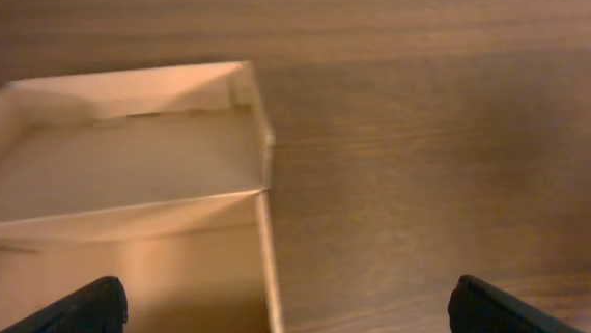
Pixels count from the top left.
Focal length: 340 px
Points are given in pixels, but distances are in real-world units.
distance point (507, 77) to point (190, 267) - 37.4 cm.
lens-to-point (581, 51) distance - 37.9 cm.
distance from camera to point (190, 267) - 28.2 cm.
point (346, 29) camera depth - 37.1 cm.
point (385, 216) distance from lens - 30.6 cm.
